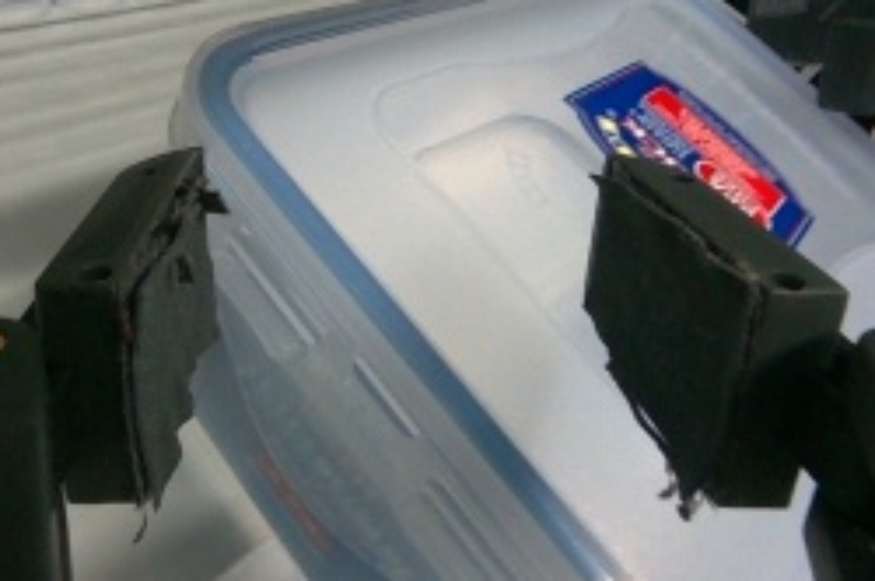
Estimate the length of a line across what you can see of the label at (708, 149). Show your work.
Real span ≈ 6.5 cm
Edge pixels: (586, 88), (792, 192)
Span in the image = √((792 - 586)² + (192 - 88)²) = 231 px
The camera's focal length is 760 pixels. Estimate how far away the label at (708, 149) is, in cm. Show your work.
Depth = focal length · real span / span in the image = 760 · 6.5 / 231 = 21.4 cm
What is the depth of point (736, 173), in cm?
20.4
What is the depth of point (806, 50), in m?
0.233
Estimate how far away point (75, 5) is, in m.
0.228
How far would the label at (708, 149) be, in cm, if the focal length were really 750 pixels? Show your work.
Depth = focal length · real span / span in the image = 750 · 6.5 / 231 = 21.1 cm
